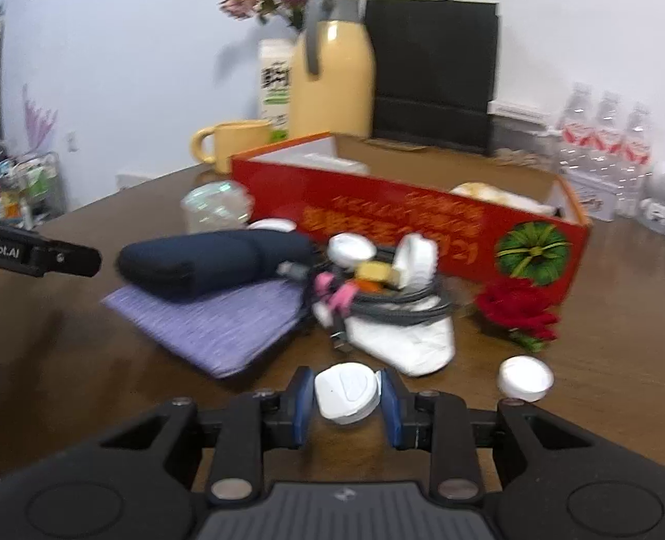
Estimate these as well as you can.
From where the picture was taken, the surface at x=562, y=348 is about 23 cm away.
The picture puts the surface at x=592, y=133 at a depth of 54 cm.
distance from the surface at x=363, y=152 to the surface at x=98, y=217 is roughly 37 cm
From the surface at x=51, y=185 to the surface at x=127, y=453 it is 192 cm.
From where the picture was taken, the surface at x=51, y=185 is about 142 cm away.
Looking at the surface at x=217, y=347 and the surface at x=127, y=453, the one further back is the surface at x=217, y=347.
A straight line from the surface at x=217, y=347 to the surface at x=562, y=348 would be 22 cm long.
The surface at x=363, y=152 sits 53 cm from the camera.
